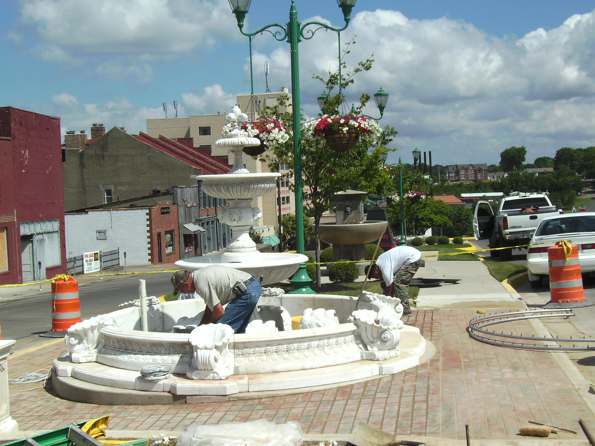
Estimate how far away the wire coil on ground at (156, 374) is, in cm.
574.6
